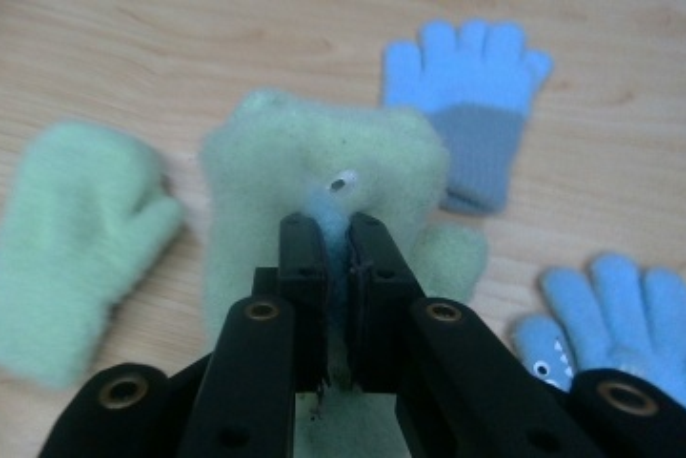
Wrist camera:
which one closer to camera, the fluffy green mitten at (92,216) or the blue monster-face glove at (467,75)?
the fluffy green mitten
